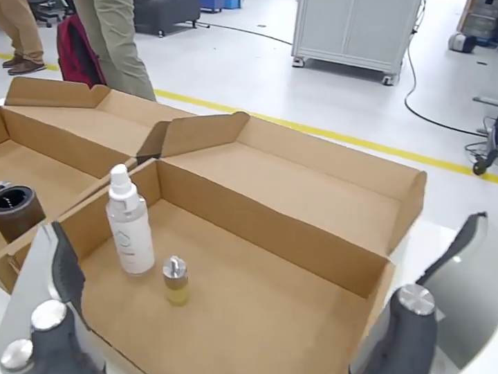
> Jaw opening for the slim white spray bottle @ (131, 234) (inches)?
1.5 in wide.
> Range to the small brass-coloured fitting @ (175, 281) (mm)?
It's about 338 mm away.
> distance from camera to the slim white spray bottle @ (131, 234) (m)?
About 0.342 m from the camera.
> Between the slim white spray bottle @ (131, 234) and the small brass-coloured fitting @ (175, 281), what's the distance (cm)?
About 6.6 cm apart.
